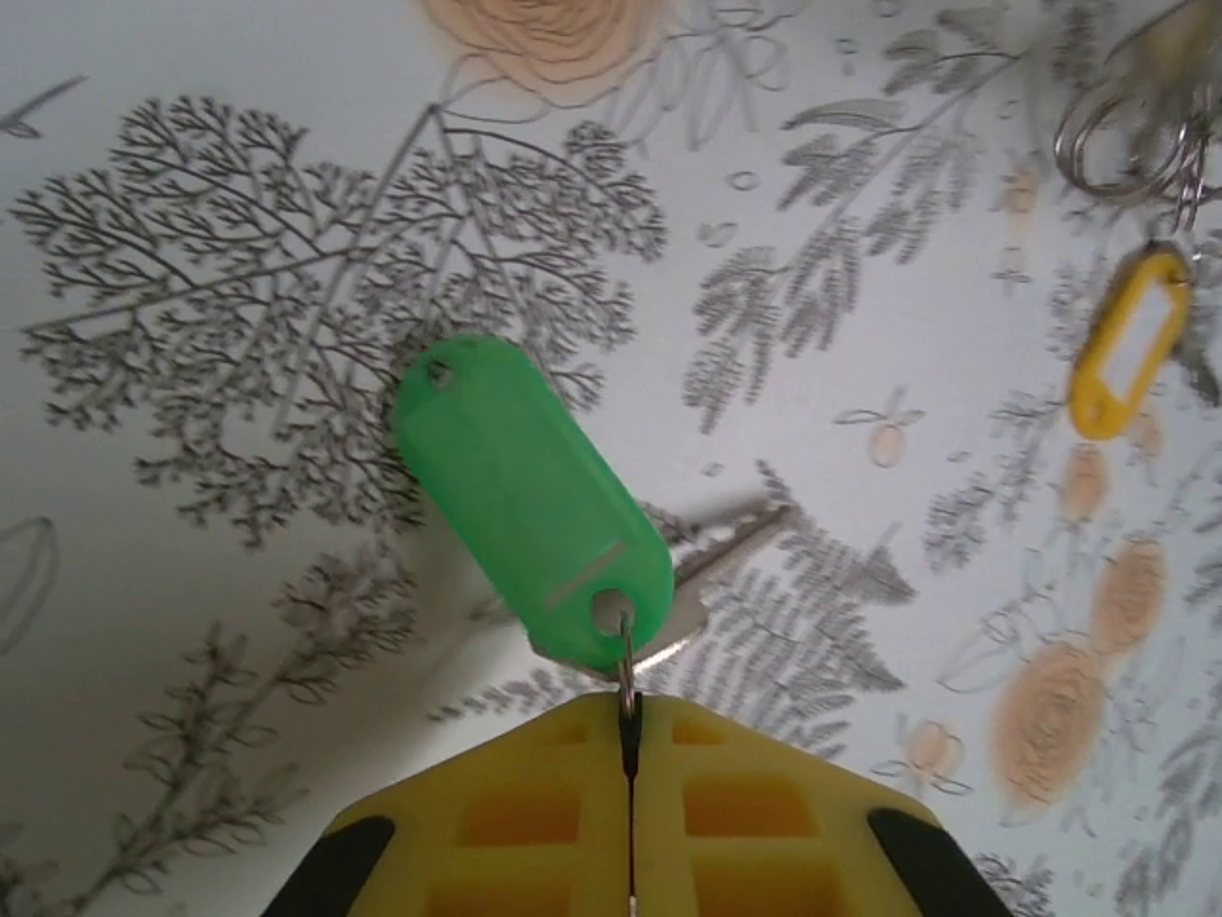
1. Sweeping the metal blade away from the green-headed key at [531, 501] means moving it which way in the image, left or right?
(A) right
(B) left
(A) right
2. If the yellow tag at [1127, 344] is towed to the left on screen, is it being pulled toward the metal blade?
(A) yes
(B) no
(A) yes
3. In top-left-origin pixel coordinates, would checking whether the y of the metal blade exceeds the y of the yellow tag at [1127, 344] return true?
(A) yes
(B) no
(A) yes
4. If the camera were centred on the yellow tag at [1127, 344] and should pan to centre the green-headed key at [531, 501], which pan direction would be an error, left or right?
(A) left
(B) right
(B) right
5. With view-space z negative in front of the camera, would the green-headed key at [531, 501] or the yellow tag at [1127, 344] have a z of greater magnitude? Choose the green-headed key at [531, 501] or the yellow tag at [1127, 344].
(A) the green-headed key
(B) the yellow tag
(B) the yellow tag
